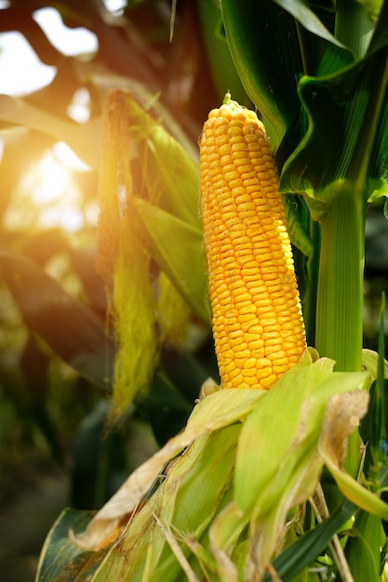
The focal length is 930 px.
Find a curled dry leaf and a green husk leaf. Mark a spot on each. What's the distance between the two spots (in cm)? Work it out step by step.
Curled dry leaf: at (156, 464), depth ~ 49.6 cm
Green husk leaf: at (288, 450), depth ~ 47.6 cm
Offset in the image plane ~ 6.9 cm
Depth offset = 49.6 - 47.6 = 2.0 cm
Total distance = sqrt(offset in the image plane**2 + depth offset**2) = sqrt(6.9**2 + 2.0**2) = 7.2 cm
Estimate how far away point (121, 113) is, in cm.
74.1
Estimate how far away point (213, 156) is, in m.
0.58
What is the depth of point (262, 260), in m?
0.56
